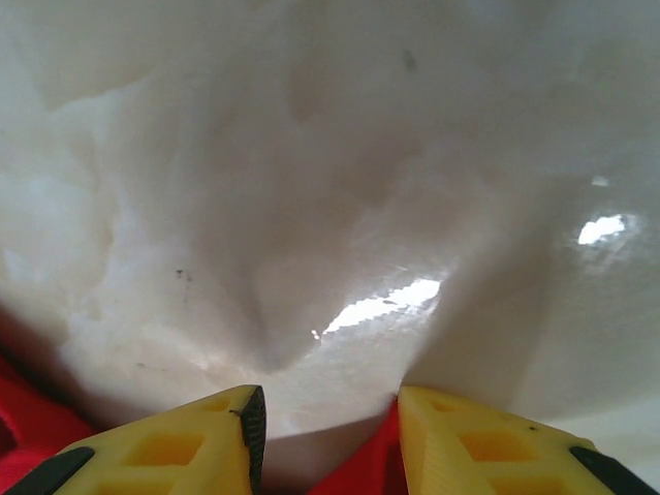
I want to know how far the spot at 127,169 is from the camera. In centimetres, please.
About 7.7 cm
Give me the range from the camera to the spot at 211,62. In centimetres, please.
About 6.3 cm
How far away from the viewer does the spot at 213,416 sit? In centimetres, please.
About 7.4 cm
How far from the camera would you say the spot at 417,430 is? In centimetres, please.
About 7.7 cm
